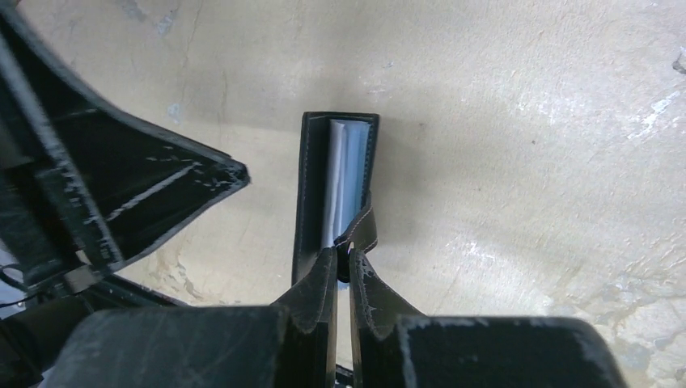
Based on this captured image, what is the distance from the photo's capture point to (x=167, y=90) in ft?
0.97

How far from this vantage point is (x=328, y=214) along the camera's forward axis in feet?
0.78

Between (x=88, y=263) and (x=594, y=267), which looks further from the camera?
(x=594, y=267)

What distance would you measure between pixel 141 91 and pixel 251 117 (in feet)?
0.38

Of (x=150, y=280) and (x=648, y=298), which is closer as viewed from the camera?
(x=648, y=298)

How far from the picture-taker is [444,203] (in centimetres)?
23.5

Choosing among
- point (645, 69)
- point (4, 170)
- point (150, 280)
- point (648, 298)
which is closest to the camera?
point (4, 170)

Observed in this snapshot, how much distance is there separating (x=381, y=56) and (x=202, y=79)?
148 millimetres

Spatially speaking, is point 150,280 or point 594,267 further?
point 150,280

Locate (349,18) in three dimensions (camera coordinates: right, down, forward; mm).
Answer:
(0, -120, 232)

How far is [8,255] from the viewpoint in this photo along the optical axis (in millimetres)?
113

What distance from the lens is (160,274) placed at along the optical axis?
345 mm

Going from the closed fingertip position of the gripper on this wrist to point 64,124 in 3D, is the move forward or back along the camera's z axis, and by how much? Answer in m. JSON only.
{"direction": "back", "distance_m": 0.023}

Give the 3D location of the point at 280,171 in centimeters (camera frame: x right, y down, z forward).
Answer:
(-5.4, -2.1, 27.3)

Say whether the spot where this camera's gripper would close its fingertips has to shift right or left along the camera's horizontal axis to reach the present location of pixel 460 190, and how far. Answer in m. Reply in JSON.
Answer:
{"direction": "right", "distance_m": 0.075}

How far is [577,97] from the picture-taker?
0.649ft

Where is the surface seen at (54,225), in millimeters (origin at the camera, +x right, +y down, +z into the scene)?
(-106, 10, 125)

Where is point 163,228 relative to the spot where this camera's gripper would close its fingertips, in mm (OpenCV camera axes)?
(-86, -12, 17)

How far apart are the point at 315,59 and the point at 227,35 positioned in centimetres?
7.6

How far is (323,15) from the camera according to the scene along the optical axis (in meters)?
0.24

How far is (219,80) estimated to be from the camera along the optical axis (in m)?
0.28

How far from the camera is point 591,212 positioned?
207 mm

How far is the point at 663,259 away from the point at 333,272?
20.5 cm

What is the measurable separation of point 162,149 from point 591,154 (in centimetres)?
22.9

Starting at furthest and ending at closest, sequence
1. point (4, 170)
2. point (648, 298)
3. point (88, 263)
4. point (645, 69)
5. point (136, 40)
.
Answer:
point (136, 40), point (648, 298), point (645, 69), point (88, 263), point (4, 170)

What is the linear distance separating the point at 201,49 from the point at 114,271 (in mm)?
199

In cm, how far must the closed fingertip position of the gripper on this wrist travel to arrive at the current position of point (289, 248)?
14.6
